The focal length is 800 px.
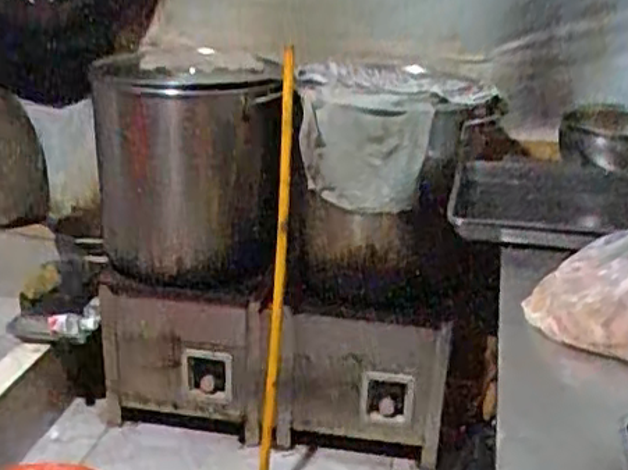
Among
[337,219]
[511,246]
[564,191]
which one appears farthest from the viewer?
[337,219]

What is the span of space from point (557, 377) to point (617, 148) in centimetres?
152.5

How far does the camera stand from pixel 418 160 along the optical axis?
2642 millimetres

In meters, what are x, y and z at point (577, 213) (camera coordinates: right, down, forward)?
(0.759, -0.062, 2.312)

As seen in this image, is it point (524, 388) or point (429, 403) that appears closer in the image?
point (524, 388)

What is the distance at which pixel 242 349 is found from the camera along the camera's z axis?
2560mm

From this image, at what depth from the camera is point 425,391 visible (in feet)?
8.213

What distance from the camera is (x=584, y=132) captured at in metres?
2.637

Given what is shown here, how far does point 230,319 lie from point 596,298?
145.3cm

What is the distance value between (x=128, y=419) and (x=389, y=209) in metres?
1.088

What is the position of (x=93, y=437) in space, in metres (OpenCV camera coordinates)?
(-0.698, 0.643, 2.552)

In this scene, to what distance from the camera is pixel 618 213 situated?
2354 millimetres

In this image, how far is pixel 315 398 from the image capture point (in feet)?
8.323

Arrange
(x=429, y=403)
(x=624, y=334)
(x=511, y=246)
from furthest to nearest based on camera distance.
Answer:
(x=429, y=403)
(x=511, y=246)
(x=624, y=334)

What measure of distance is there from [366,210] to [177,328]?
0.716 m

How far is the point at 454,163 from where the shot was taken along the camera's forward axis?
9.140 ft

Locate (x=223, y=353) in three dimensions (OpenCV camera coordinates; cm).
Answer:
(-28.8, 37.8, 255.4)

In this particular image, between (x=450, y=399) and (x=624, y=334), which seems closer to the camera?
(x=624, y=334)

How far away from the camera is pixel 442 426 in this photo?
246.4 centimetres

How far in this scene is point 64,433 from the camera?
254.7 centimetres

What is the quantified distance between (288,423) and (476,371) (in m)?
0.602

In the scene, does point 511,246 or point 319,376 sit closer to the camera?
point 511,246

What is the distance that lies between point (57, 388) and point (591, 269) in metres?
1.824
